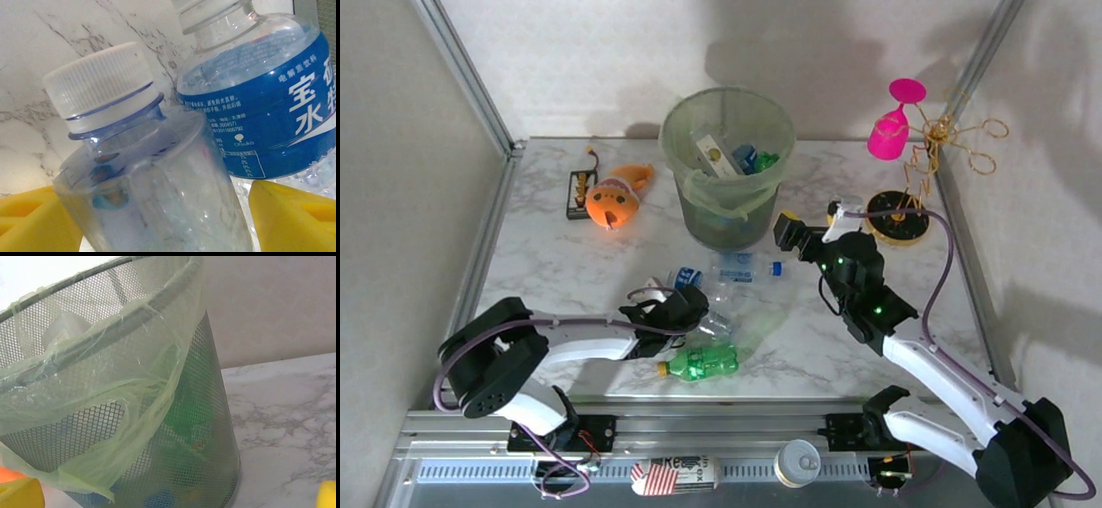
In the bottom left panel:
pixel column 334, row 275 ↔ the bin @ column 164, row 448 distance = 40 cm
spatial distance pixel column 300, row 372 to pixel column 151, row 351 = 40 cm
the bin @ column 164, row 448 z distance from camera = 24 cm
